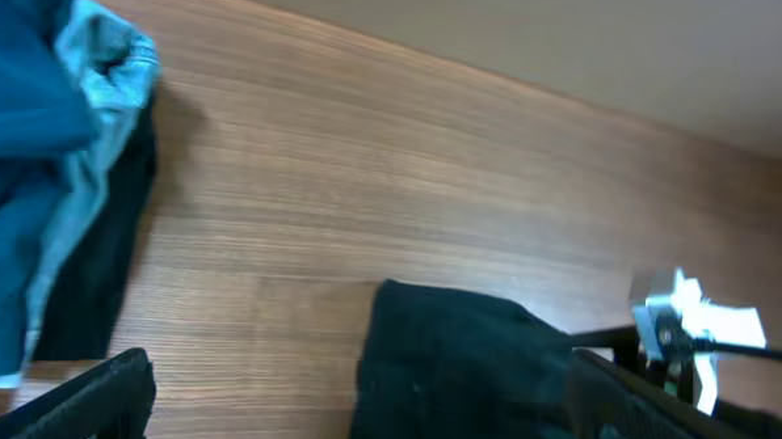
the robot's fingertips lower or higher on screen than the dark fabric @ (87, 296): lower
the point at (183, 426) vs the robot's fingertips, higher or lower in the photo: lower
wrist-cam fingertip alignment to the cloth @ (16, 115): left 6.9 inches, up 1.0 inches
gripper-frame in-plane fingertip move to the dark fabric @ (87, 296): left 7.2 inches, down 3.9 inches
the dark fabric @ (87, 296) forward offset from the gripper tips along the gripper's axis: 6.3 inches
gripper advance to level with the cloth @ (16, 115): 5.6 inches
